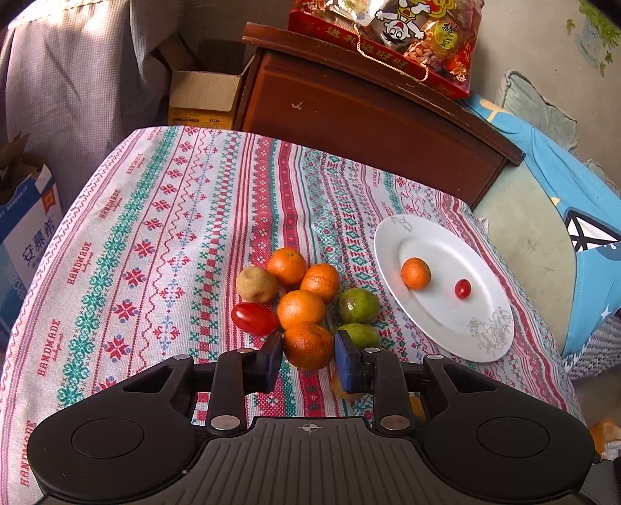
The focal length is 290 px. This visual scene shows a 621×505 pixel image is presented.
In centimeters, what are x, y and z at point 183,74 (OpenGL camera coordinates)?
(-22.2, 33.5, -38.1)

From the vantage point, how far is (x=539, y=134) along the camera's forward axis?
361 millimetres

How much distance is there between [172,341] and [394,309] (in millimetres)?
181

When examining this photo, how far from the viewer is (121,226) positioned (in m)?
0.20

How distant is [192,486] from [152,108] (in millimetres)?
561

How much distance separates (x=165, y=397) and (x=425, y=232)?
346 mm

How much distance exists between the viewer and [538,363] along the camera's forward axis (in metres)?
0.26

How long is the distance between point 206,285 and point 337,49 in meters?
0.30

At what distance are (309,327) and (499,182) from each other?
0.50m

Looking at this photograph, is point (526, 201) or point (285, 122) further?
point (526, 201)

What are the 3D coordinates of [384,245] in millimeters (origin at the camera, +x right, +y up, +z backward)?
(73, 23, -288)

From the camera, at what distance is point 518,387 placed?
0.23m

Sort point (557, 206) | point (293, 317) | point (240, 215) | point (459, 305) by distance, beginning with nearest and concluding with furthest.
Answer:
point (293, 317) < point (240, 215) < point (459, 305) < point (557, 206)

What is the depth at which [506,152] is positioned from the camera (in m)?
0.38

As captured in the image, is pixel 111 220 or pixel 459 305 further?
pixel 459 305

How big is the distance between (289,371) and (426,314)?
0.458 feet

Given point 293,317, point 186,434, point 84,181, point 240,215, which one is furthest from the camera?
point 84,181

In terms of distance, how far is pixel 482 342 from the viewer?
0.813ft

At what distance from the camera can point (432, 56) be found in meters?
0.43

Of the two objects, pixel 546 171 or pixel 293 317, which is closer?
pixel 293 317

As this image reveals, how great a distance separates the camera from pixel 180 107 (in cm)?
43.0

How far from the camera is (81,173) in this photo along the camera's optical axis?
1.219 feet

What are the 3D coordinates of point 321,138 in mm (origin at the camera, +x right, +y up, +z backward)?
(13, 183, -381)
